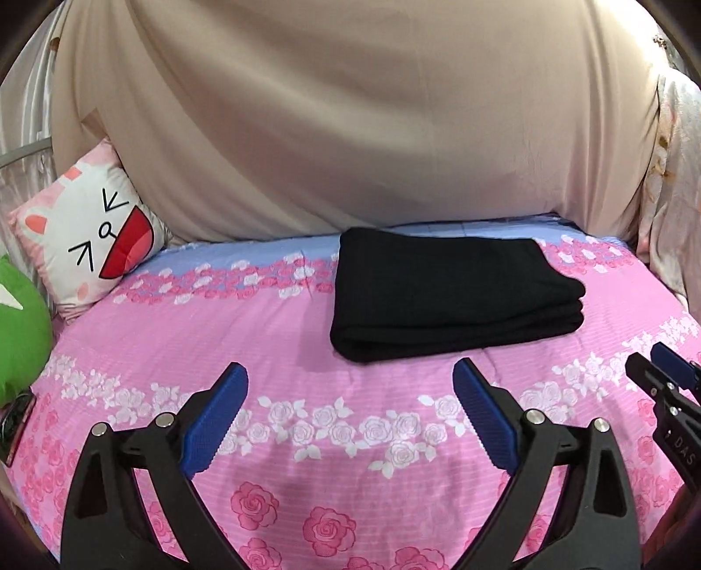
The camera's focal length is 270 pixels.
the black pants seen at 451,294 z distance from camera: 30 cm
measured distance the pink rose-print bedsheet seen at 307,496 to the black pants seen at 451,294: 25 cm
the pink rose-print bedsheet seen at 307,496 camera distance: 15 cm
